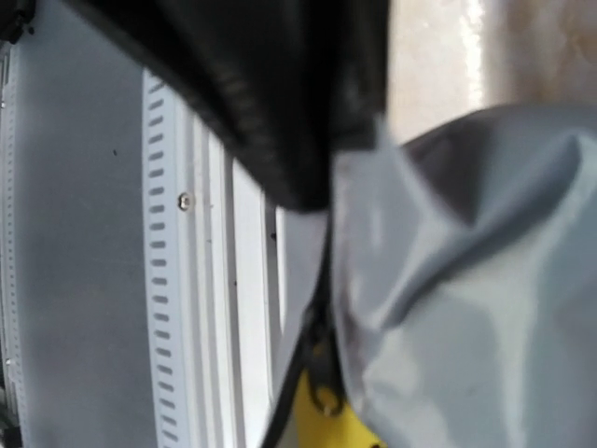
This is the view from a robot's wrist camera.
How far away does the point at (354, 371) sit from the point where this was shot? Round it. 8 centimeters
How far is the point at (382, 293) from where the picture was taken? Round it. 8 centimeters
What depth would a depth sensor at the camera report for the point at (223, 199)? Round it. 24 centimeters
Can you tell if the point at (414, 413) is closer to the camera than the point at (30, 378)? yes
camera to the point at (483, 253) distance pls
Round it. 7 centimeters
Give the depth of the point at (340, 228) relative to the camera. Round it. 8 centimeters
